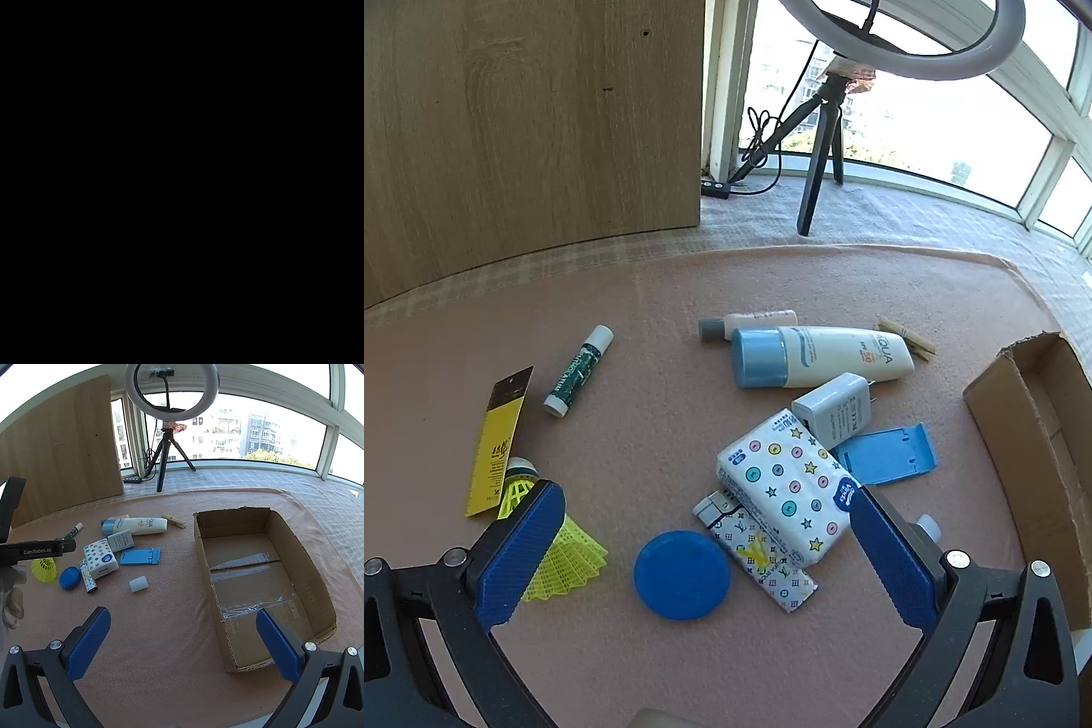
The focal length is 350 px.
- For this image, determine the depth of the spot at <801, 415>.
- 20.1 cm.
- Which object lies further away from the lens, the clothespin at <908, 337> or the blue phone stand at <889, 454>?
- The clothespin.
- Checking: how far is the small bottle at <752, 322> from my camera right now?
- 24.5 cm.
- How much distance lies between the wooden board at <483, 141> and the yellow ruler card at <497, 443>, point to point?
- 26.2 cm.
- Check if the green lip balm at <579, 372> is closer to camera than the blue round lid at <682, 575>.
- No.
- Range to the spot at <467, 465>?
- 17.4 cm.
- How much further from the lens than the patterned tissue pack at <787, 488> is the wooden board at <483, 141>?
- 3.3 cm.
